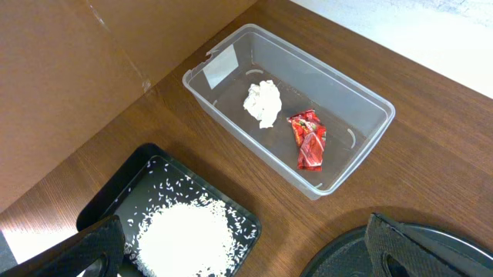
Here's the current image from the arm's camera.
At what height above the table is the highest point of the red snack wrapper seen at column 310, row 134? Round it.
4 cm
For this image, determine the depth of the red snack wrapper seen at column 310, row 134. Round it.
44 cm
